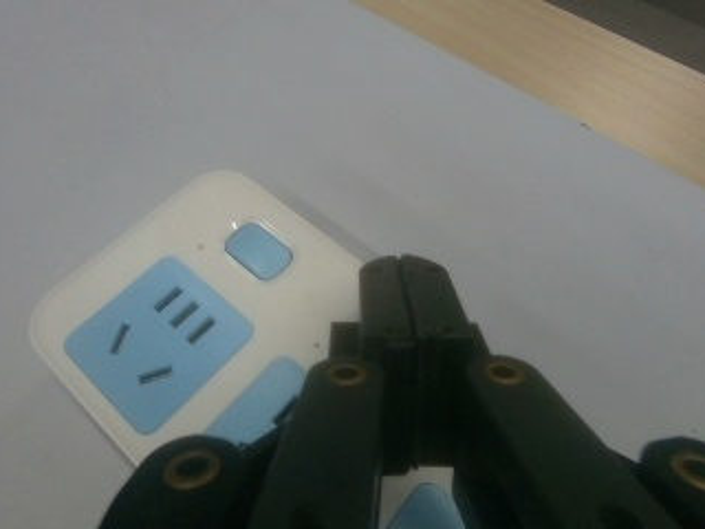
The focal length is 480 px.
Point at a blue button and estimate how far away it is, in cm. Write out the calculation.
Pixel: (254, 247)
Opposite edges: (245, 267), (272, 235)
Size in pixels = √((272 - 245)² + (267 - 235)²) = 42 px
Real size ≈ 1.1 cm
Distance from the camera = focal length · real size / size in pixels = 480 · 1.1 / 42 = 12.6 cm
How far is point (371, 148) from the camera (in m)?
0.186
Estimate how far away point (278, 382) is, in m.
0.111
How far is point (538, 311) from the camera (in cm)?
15.4
